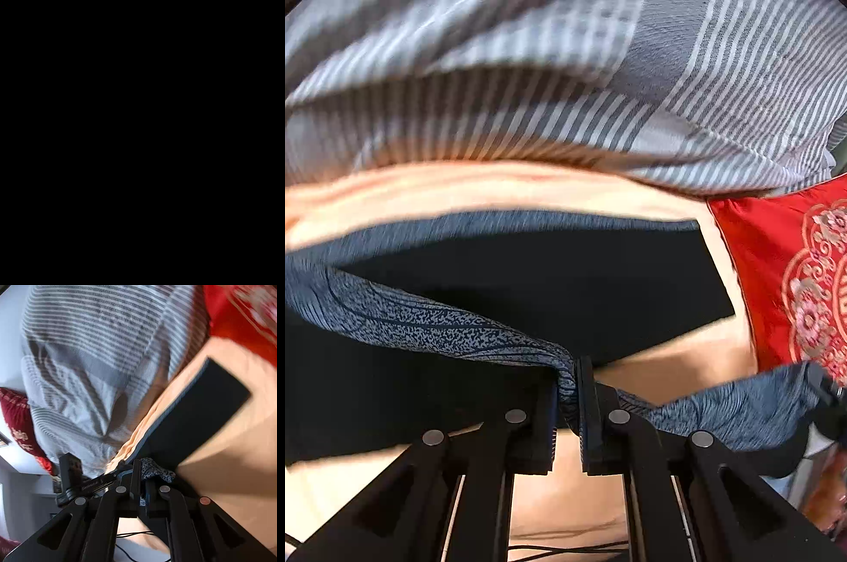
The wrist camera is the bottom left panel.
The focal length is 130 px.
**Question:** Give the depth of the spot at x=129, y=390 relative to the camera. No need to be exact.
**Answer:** That's 15 in.

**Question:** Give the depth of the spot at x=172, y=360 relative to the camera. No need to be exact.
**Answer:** That's 11 in.

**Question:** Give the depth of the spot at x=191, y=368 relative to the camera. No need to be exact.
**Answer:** That's 11 in.

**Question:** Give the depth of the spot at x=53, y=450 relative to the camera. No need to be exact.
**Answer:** That's 29 in.

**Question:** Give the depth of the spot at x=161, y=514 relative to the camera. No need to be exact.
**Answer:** That's 3 in.

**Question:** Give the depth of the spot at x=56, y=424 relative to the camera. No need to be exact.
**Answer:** That's 22 in.

